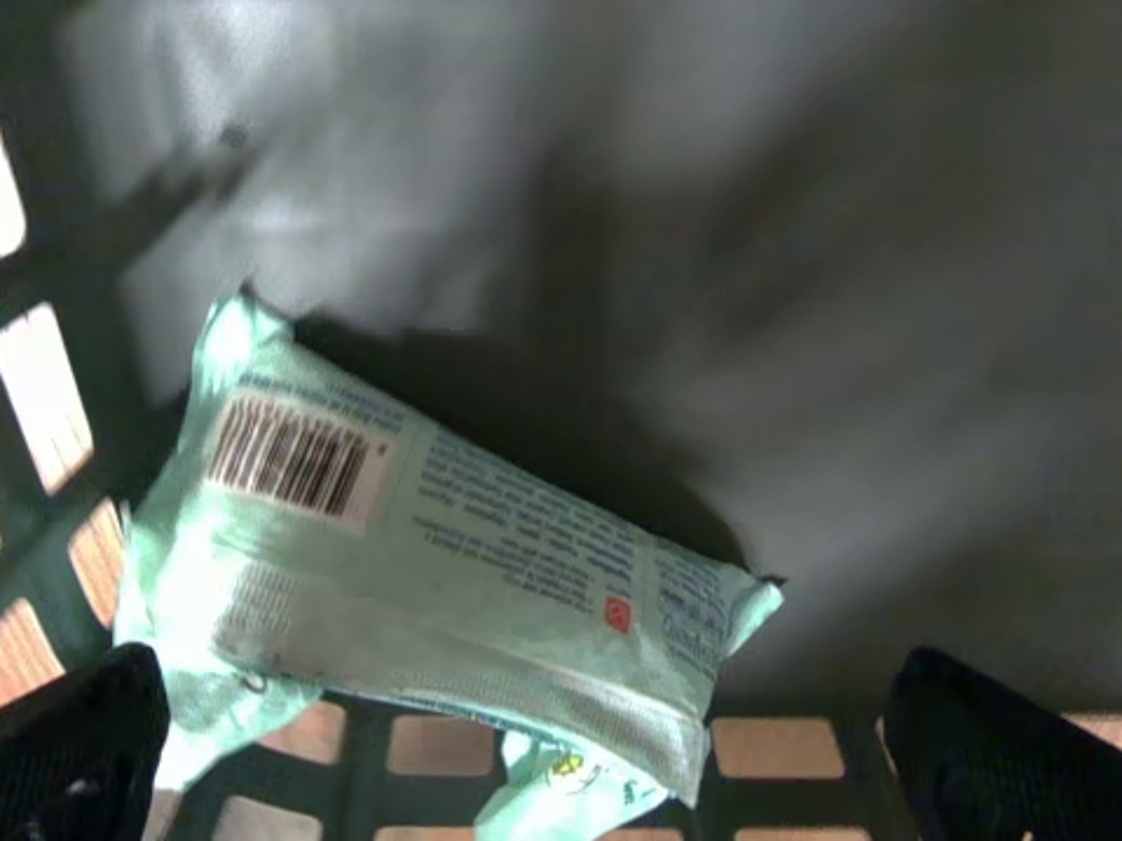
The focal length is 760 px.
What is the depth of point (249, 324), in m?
0.128
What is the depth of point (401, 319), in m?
0.132
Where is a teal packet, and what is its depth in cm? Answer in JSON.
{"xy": [361, 563], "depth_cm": 11.6}
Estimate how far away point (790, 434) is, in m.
0.146
